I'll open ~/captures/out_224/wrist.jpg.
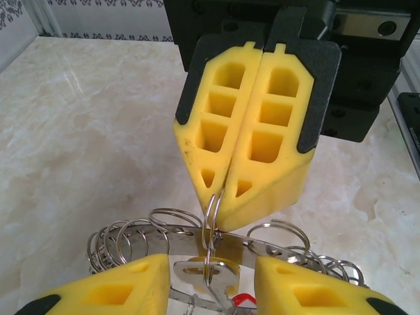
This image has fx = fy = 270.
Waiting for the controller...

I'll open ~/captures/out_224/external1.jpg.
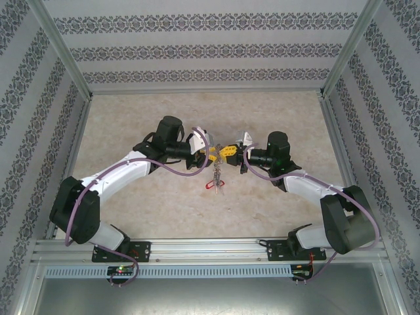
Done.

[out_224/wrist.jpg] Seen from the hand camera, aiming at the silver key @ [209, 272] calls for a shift down.
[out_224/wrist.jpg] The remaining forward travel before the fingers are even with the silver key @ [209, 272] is one centimetre.
